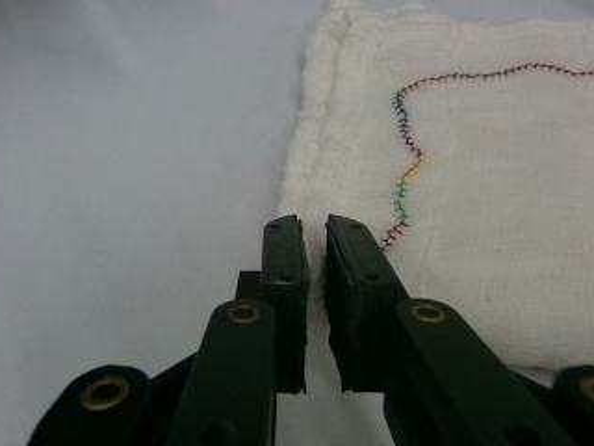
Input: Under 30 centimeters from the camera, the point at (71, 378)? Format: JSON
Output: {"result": true}
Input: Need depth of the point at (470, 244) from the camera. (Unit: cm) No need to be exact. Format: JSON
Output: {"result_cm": 10}
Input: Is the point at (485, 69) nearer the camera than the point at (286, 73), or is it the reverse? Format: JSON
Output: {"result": "point at (485, 69)"}
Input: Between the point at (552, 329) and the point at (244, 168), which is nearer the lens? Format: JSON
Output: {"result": "point at (552, 329)"}
